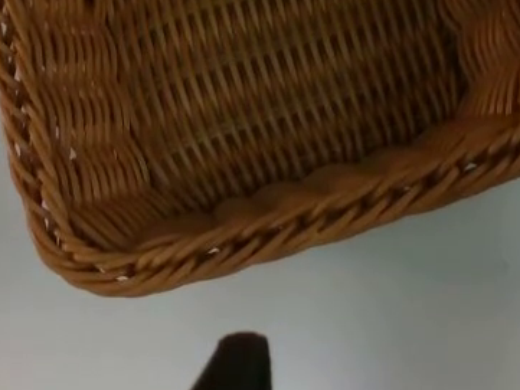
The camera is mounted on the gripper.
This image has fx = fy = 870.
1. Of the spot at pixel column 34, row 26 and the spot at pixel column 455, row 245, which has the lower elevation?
spot at pixel column 455, row 245
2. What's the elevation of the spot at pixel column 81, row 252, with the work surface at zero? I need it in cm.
6.4
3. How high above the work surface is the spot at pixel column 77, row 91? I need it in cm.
3.8
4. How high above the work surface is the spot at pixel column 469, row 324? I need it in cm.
0.0
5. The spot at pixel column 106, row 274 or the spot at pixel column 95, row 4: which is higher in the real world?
spot at pixel column 106, row 274
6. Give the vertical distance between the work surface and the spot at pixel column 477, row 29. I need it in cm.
3.0
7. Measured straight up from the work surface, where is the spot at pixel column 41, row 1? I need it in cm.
4.8
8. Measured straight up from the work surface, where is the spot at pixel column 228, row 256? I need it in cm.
6.3
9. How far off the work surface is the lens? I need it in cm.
35.1
